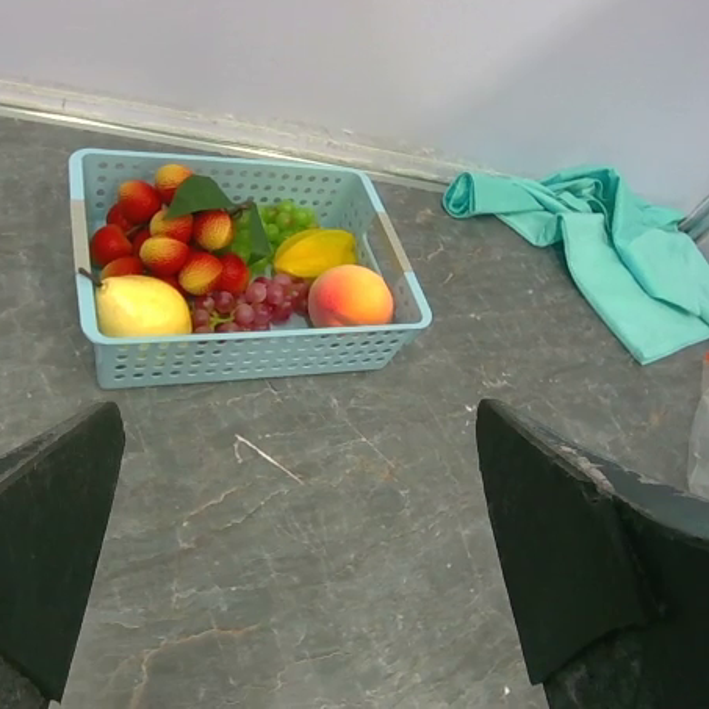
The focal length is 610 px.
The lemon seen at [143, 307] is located 34.3 cm from the end effector's fingertips.
